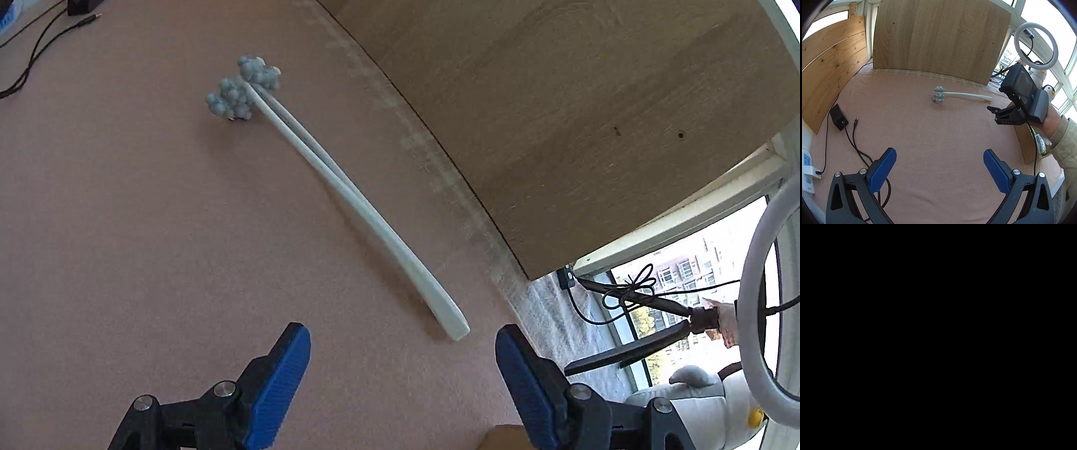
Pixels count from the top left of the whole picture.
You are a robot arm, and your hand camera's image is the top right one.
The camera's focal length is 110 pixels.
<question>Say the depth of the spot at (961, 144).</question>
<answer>25.3 centimetres.</answer>
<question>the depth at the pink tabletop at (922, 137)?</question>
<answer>24.3 centimetres.</answer>
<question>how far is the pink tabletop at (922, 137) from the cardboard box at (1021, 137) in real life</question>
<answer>33.6 centimetres.</answer>
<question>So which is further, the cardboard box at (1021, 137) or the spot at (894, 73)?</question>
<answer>The spot at (894, 73).</answer>
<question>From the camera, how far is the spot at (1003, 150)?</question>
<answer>26.5 centimetres.</answer>
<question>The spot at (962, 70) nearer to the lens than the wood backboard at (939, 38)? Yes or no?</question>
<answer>No.</answer>
